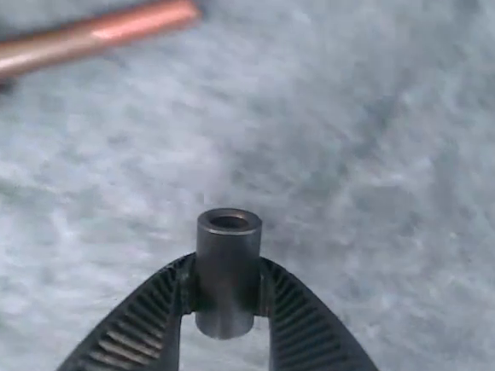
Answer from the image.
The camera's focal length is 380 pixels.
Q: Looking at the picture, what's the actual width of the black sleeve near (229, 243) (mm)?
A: 19mm
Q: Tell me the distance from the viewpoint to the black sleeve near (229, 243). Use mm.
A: 106mm
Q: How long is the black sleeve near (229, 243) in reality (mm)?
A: 39mm
